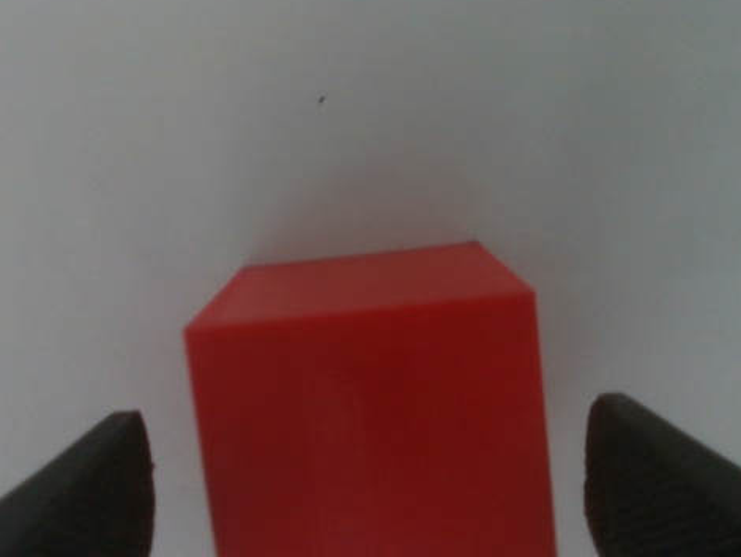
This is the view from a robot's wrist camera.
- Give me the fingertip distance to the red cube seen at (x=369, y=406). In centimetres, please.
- approximately 1.5cm
